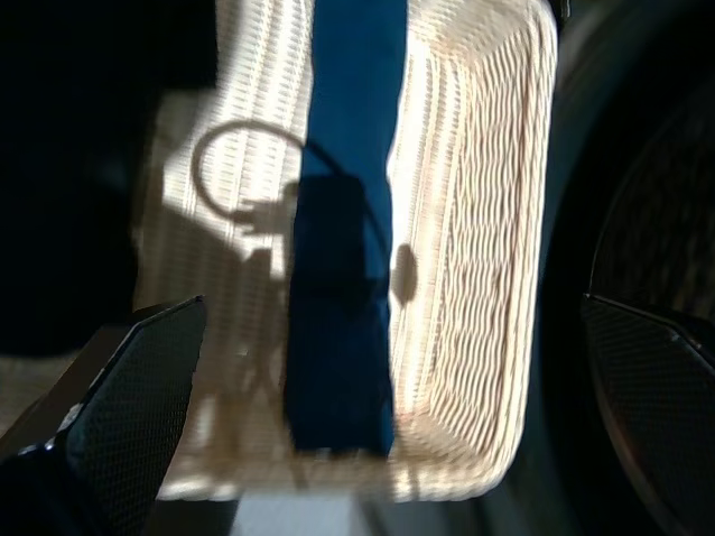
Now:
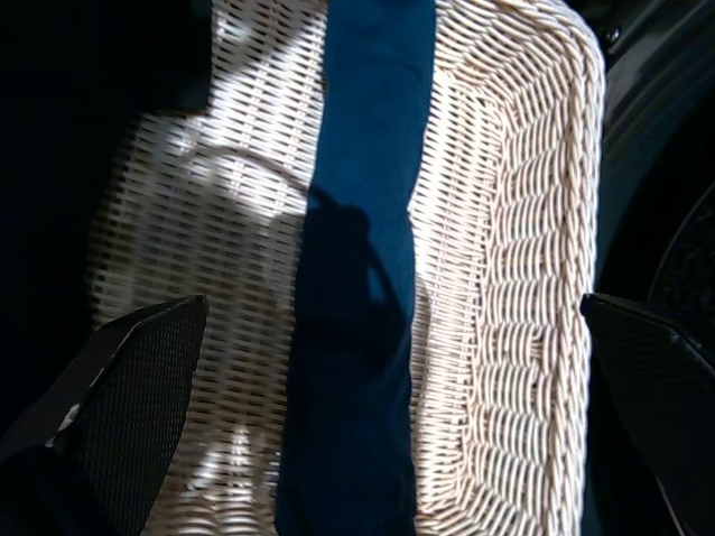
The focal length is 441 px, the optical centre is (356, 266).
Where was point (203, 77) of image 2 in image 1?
[211, 64]
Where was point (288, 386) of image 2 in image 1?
[290, 315]
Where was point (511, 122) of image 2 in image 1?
[480, 89]
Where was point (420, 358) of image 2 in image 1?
[401, 294]
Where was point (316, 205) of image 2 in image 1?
[308, 168]
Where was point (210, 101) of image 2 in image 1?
[217, 83]
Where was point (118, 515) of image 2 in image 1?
on the gripper
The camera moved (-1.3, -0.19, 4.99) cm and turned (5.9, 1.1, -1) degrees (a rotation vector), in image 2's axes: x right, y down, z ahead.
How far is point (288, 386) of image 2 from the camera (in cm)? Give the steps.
Same point in image 1: (290, 315)
Lens distortion: small
Without the rotation = (290, 315) rotated by (-5.9, -1.1, 1) degrees = (279, 361)
Shift in y = 361 - 386 = -25 px
Pixels from centre = 361 - 266 = 95 px
Depth = (focal length * move down - pixels from centre * move ahead) / shift = (441 * (-0.19) - 95 * 4.99) / (-25) = (-83.79 - 474.05) / (-25) = -557.84 / (-25) = 22.3 cm
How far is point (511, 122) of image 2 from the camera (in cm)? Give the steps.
Same point in image 1: (480, 89)
Lens distortion: small
Without the rotation = (480, 89) rotated by (-5.9, -1.1, 1) degrees = (469, 143)
Shift in x = 469 - 511 = -42 px
Pixels from centre = 469 - 356 = 113 px
Depth = (focal length * move right - pixels from centre * move ahead) / shift = (441 * (-1.3) - 113 * 4.99) / (-42) = (-573.3 - 563.87) / (-42) = -1137.17 / (-42) = 27.1 cm
